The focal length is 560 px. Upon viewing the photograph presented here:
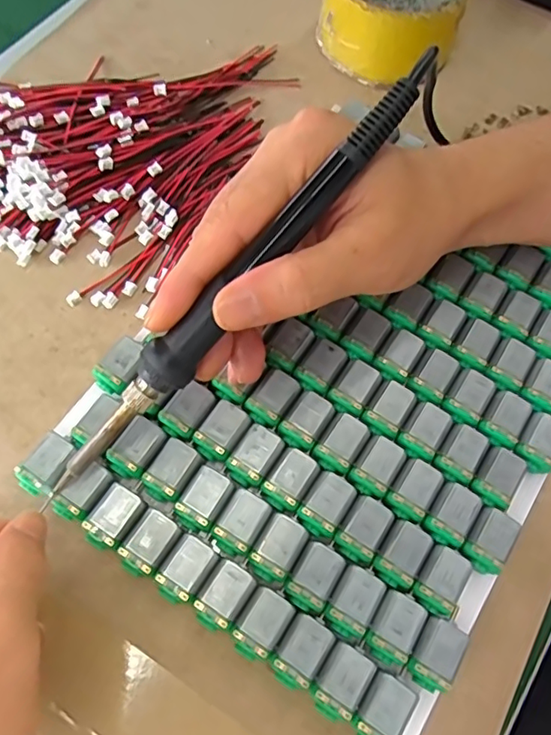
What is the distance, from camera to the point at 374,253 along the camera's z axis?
0.209 m

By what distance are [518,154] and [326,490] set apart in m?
0.170

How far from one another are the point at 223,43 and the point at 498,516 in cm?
33.2

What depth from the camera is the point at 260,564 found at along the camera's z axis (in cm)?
23.5

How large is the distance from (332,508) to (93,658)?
0.388 ft

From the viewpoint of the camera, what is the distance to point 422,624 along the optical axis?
23.0 cm

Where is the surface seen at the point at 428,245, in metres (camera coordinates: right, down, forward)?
(0.062, -0.050, 0.227)

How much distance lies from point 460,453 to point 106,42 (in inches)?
13.19

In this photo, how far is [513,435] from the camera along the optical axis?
261 mm

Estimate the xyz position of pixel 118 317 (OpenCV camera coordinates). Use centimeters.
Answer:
(-8.2, -2.6, 29.1)

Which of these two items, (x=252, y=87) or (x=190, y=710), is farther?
(x=252, y=87)

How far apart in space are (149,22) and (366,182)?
0.259 meters

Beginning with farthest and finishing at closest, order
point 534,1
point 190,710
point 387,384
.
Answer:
point 534,1, point 387,384, point 190,710

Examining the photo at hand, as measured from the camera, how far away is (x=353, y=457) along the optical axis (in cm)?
25.7

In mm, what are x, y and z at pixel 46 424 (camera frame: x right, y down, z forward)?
(-110, 27, 269)

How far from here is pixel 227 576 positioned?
0.767 feet

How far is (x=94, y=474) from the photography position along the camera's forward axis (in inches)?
9.70

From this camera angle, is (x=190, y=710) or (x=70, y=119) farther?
(x=70, y=119)

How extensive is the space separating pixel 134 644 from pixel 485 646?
15.0cm

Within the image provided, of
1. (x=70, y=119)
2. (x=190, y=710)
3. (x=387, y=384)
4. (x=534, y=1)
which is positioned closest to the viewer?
(x=190, y=710)

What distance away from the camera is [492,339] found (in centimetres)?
28.4

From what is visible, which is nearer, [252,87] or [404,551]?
[404,551]

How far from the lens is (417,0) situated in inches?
14.96
